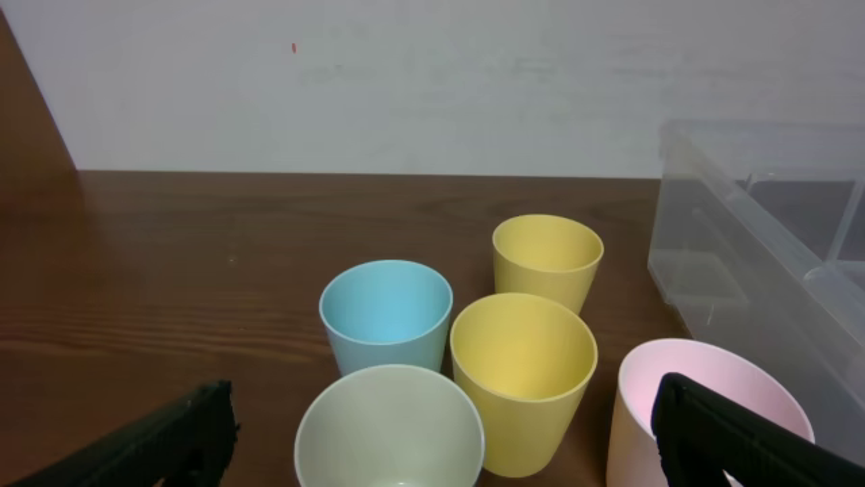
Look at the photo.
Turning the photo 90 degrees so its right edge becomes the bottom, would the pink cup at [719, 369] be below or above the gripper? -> Below.
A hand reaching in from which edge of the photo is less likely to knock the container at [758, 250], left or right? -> Left.
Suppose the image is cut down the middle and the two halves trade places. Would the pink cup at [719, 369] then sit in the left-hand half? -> Yes.
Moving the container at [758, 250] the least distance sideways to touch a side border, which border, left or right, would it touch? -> Right.
